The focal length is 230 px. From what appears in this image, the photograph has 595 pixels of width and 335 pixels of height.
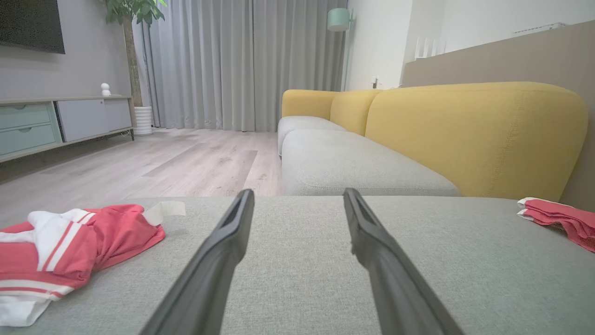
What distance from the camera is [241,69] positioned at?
3436 millimetres

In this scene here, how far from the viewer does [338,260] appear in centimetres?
28.8

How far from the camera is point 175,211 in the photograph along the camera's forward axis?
13.43 inches

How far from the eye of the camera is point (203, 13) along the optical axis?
3.182 metres

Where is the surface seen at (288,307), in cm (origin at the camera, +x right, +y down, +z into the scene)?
(-0.9, 13.1, 22.5)

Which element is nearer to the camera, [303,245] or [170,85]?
[303,245]

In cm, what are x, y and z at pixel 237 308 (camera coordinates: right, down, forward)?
(-5.9, 13.0, 22.2)

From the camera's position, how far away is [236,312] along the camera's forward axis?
8.60 inches

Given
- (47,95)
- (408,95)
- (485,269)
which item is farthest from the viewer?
(47,95)

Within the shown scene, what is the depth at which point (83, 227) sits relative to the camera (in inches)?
10.29

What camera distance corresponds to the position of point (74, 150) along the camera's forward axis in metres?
2.115

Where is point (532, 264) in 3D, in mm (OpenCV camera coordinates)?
(328, 121, 298)

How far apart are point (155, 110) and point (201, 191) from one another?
294.3 centimetres

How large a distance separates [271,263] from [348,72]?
3.500 metres

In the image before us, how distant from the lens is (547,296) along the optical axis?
0.247 m

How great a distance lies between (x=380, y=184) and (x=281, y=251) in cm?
48.4

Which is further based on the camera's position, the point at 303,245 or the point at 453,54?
the point at 453,54

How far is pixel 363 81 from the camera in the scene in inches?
104.59

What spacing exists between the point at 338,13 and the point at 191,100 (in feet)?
8.081

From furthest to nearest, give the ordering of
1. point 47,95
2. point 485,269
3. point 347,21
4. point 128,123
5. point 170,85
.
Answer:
point 170,85 → point 347,21 → point 128,123 → point 47,95 → point 485,269

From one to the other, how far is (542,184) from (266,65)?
352.2 centimetres

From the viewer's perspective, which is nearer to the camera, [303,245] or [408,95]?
[303,245]

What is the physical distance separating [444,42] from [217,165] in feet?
6.707
